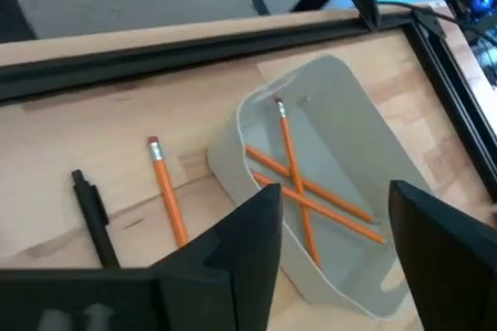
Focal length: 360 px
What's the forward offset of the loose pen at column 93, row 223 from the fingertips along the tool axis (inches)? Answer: About 4.2 in
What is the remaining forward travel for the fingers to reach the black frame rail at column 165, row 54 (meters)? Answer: About 0.207 m
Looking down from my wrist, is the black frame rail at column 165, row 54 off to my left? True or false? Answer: True
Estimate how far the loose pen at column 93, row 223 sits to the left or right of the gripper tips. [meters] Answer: Left 0.150 m
